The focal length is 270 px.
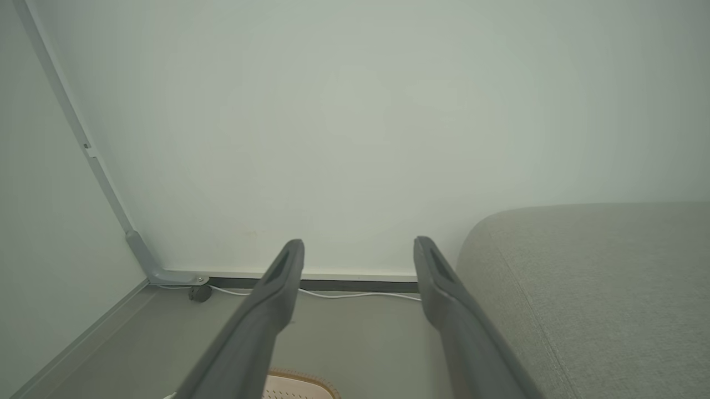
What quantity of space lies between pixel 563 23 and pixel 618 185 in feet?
1.229

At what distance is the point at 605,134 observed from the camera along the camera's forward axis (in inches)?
21.40

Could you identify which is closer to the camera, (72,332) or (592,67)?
(592,67)

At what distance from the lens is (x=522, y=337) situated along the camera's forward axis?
30.3 centimetres

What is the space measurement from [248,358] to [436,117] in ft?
2.011

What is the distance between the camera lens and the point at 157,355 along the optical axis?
71.3cm

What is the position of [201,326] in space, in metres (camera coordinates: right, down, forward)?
(-0.448, 0.306, 0.792)

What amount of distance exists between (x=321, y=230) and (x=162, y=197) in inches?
18.89

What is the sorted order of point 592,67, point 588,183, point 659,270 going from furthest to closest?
point 588,183, point 592,67, point 659,270

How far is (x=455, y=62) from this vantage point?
0.527 meters

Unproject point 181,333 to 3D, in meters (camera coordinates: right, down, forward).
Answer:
(-0.501, 0.321, 0.777)

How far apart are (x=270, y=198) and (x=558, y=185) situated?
0.711m

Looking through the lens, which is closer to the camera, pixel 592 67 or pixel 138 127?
pixel 592 67

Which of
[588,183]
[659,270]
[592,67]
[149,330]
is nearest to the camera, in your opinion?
[659,270]

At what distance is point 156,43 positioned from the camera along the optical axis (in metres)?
0.585

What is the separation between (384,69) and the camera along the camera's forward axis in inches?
21.78

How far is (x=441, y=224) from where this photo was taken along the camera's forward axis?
2.337 ft

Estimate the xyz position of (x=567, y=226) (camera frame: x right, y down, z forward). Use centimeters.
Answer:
(32.8, 0.7, 41.2)

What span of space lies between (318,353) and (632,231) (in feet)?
2.140

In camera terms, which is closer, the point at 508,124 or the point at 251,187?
the point at 508,124

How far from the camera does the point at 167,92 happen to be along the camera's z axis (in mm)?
637

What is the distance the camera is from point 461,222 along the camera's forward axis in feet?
2.305

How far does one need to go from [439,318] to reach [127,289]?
3.486 ft
